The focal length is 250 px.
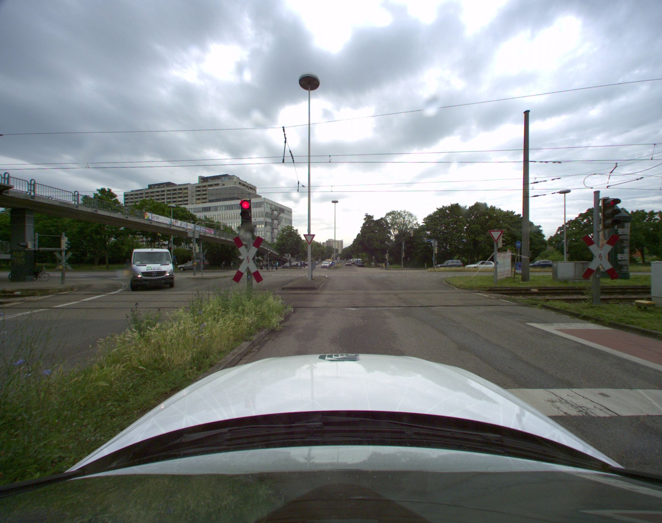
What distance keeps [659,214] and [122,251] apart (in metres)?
114

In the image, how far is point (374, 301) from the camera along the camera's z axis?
370 inches

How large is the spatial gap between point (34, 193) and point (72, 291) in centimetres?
970

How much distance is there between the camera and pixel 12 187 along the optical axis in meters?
14.7

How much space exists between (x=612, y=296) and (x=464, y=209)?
4563 centimetres

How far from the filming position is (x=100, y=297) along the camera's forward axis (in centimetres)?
1117

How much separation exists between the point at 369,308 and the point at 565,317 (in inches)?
201

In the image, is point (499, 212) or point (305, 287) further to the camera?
point (499, 212)

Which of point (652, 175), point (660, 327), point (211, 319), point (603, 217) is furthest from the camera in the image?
point (603, 217)

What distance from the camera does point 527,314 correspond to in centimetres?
681

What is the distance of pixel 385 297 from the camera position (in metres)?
10.5

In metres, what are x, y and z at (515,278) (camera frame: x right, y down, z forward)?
(12.71, 1.27, 17.48)

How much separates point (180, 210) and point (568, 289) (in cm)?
6831

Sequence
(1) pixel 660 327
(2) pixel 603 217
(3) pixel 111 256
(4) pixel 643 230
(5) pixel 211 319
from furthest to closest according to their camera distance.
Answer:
1. (3) pixel 111 256
2. (4) pixel 643 230
3. (2) pixel 603 217
4. (1) pixel 660 327
5. (5) pixel 211 319

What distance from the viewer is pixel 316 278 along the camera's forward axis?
62.8 ft

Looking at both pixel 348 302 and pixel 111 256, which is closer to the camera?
pixel 348 302

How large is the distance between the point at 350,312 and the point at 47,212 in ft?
83.9

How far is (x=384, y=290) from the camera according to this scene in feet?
41.5

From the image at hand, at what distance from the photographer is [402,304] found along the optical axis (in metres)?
8.72

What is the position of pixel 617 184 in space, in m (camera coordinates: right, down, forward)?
(14.09, -3.74, 12.38)

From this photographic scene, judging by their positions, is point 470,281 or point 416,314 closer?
point 416,314

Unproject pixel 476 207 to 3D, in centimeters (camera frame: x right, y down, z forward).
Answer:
(2998, -1095, 5262)

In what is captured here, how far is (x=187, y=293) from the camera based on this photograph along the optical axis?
1216 centimetres
